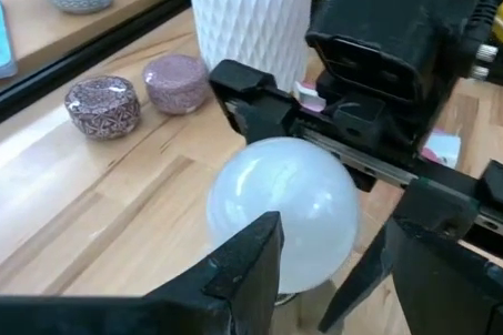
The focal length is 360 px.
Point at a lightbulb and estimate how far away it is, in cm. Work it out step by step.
Pixel: (282, 176)
Edge pixels: (223, 166), (348, 253)
Apparent size = √((348 − 223)² + (253 − 166)²) = 152 px
Actual size ≈ 5.6 cm
Depth = focal length × actual size ÷ apparent size = 360 × 5.6 ÷ 152 = 13.3 cm
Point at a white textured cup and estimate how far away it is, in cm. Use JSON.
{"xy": [250, 19], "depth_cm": 31.9}
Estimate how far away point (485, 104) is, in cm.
41.5
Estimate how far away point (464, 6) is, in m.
0.13
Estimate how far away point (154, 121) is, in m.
0.37
